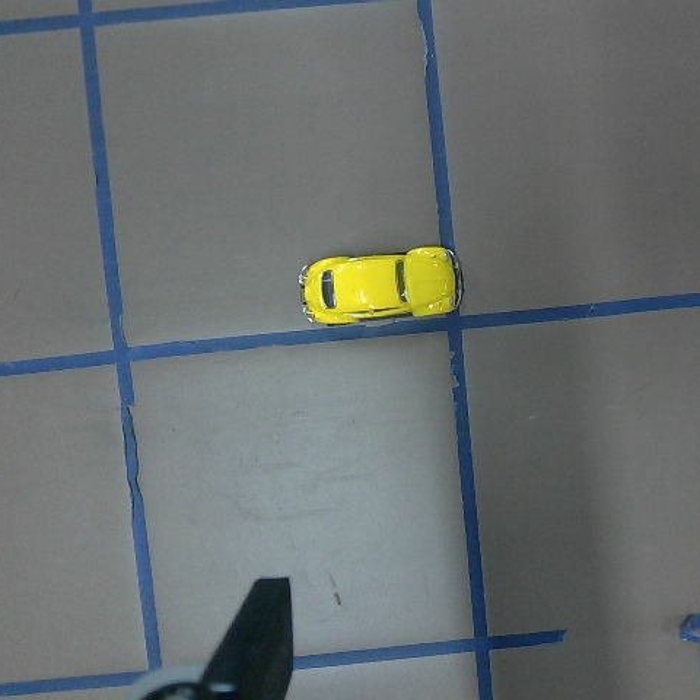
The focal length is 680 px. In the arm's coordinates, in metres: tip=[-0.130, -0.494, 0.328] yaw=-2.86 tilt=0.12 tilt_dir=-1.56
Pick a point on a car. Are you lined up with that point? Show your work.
Car: pixel (414, 283)
Spot straight below the gripper: (446, 433)
Error right in the image ≈ -0.021 m
Error up in the image ≈ 0.106 m
Image right, in the arm's axes = (cos(yaw), sin(yaw)) = (cos(-2.86), sin(-2.86)) = (-0.961, -0.278)
Image up, in the arm's axes = (-sin(yaw), cos(yaw)) = (0.278, -0.961)
Move = error right × image right + error up × image up = -0.021 × (-0.961, -0.278) + 0.106 × (0.278, -0.961) = (0.050, -0.096) m
Goal = tip + move = (-0.130, -0.494) + (0.050, -0.096) = (-0.080, -0.590) m
Distance to move = √(0.050² + (-0.096)²) = 0.108 m
Lined up (within 0.02 m)? 0.108 ≥ 0.02, so no
